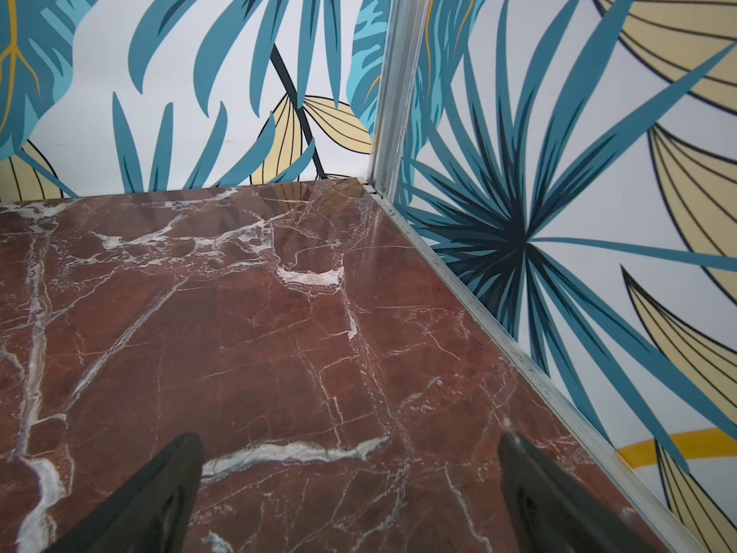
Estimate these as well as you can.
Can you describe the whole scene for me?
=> A glossy reddish-brown stone surface with white veins sits in a corner between two panels printed with teal and cream leaves. Two dark, blurry gripper fingers reach in from the bottom edge. Nothing is resting on the surface.
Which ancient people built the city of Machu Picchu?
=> The Inca built Machu Picchu in the 15th century.
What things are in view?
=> A veined stone surface, leaf-patterned panels, pale edge trim and two dark gripper fingers are in view.
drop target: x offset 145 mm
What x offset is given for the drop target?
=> 145 mm
What's the length of the vector from the spot at (144, 413) to the red marble table @ (248, 334)? Give it in inches. Number only.
=> 3.1
Estimate how far from the lens the red marble table @ (248, 334) is. Give it in inches. Number only.
=> 9.5
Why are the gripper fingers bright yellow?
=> They aren't yellow; they're dark, nearly black.
Next, the distance between the spot at (166, 204) and the spot at (643, 271). Give it in inches. Number only.
=> 18.0
